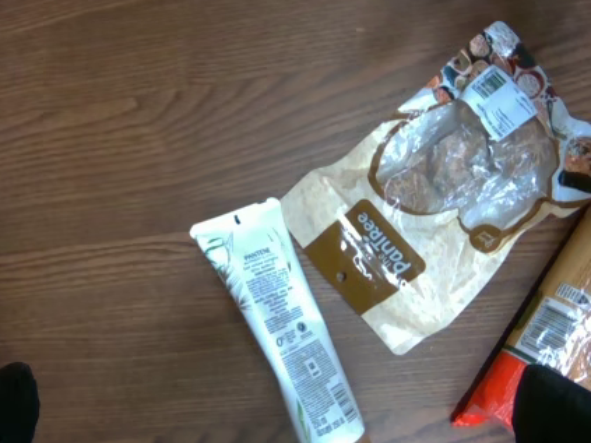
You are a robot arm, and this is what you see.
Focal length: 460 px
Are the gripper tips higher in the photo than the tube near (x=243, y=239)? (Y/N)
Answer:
N
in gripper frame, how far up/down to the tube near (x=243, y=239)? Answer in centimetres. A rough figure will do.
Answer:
down: 9 cm
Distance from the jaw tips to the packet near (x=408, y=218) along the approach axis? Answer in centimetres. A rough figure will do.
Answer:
approximately 23 cm
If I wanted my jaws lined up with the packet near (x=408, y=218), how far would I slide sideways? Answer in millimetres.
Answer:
right: 103 mm
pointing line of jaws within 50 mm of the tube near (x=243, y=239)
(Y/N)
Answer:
N
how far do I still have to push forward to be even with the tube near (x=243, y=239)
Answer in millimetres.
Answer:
approximately 236 mm
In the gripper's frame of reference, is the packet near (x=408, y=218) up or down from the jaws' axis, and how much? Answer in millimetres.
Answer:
down: 68 mm
